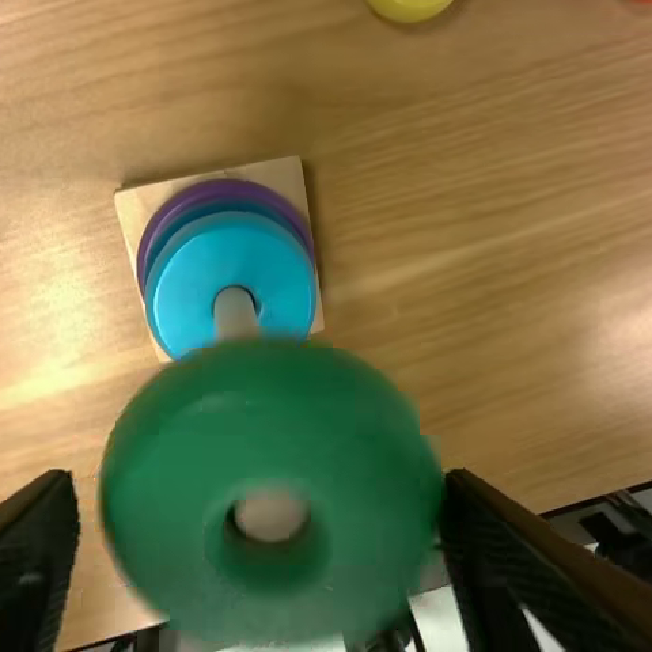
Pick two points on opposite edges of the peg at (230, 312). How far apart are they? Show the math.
Actual size ≈ 1.3 cm
Opposite edges: (213, 315), (254, 308)
Apparent size = √((254 − 213)² + (315 − 308)²) = 42 px
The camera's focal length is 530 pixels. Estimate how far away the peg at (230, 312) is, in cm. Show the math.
Distance from the camera = focal length × actual size ÷ apparent size = 530 × 1.3 ÷ 42 = 16.4 cm
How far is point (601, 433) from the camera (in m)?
0.324
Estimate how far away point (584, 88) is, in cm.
25.3
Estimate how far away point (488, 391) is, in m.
0.306
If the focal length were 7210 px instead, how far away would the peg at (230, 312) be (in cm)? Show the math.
Distance from the camera = focal length × actual size ÷ apparent size = 7210 × 1.3 ÷ 42 = 223.2 cm
